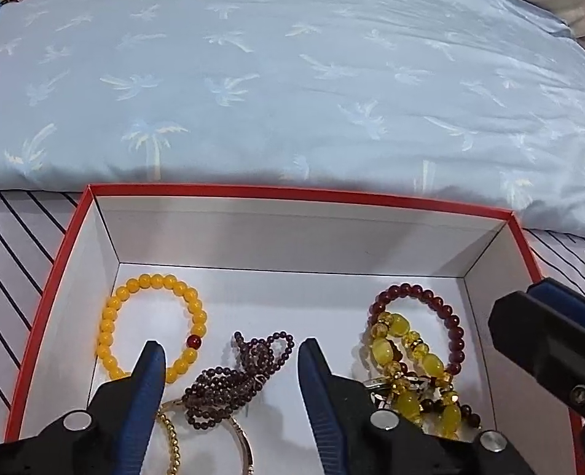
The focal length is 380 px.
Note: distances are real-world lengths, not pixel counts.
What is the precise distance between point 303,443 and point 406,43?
1.365ft

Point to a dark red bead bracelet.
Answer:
(443, 317)

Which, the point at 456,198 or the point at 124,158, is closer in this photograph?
the point at 124,158

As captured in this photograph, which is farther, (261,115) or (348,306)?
(261,115)

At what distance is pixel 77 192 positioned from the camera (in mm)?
220

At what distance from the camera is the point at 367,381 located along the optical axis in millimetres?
178

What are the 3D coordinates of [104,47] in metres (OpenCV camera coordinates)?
(-0.174, -0.189, 0.300)

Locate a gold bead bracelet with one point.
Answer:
[167,465]

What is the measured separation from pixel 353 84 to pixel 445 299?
188mm

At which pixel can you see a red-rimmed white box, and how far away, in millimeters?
(500,244), 198 millimeters

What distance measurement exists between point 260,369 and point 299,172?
115 millimetres

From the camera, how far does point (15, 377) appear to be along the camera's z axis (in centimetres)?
15.0

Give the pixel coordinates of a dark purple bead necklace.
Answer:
(229, 385)

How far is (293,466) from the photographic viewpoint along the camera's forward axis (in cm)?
15.3

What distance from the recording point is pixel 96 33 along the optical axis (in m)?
0.321

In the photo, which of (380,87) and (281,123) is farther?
(380,87)

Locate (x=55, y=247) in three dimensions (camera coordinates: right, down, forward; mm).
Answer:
(-147, 6, 203)

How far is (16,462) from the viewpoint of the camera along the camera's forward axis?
0.177ft

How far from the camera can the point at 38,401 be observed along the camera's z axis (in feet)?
0.351

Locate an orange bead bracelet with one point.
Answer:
(122, 305)

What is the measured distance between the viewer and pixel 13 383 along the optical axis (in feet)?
0.484

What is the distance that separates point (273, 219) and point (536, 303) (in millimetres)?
127

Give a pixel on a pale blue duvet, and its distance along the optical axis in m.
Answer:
[260,66], 0.298 m
